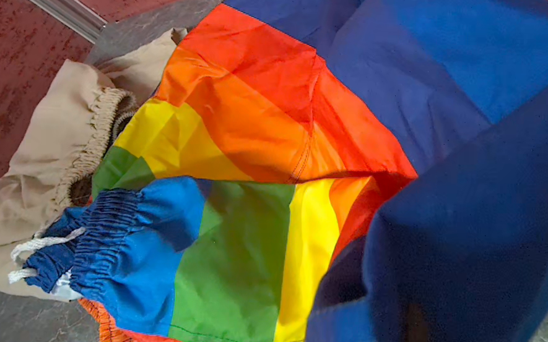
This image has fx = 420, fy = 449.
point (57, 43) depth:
0.88 m.
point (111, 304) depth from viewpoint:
0.32 m.
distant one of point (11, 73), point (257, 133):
Point (11, 73).
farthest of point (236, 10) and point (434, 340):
Point (236, 10).
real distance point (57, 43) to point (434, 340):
0.93 m.
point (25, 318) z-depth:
0.58 m.
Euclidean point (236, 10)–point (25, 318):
0.39 m.
